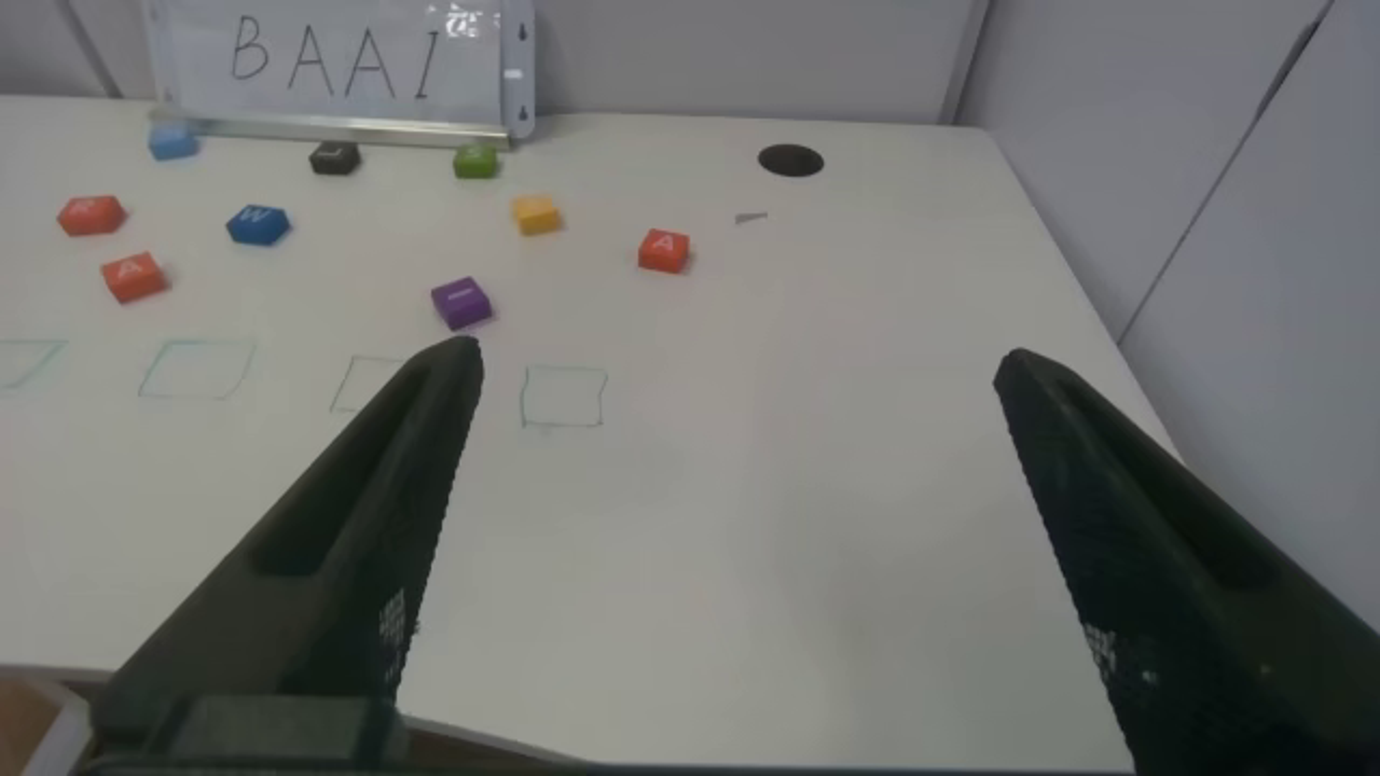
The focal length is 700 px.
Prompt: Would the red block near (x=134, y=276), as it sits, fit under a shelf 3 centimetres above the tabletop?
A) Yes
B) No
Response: A

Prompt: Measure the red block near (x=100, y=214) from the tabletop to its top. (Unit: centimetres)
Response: 1.7 centimetres

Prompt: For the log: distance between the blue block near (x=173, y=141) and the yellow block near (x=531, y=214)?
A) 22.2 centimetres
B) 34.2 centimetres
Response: B

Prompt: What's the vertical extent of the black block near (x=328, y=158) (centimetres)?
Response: 1.8 centimetres

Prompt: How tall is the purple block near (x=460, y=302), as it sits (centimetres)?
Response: 1.6 centimetres

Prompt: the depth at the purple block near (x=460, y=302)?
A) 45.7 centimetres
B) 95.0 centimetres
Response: A

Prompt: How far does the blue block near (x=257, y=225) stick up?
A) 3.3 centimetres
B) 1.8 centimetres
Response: B

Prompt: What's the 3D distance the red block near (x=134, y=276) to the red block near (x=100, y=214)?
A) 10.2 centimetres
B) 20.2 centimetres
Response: A

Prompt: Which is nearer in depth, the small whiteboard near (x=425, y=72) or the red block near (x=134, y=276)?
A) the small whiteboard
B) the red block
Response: B

